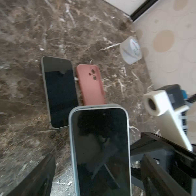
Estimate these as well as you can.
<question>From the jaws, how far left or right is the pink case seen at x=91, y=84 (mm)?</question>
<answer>19 mm left.</answer>
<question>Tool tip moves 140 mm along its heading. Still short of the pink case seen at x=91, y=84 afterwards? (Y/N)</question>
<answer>Y.</answer>
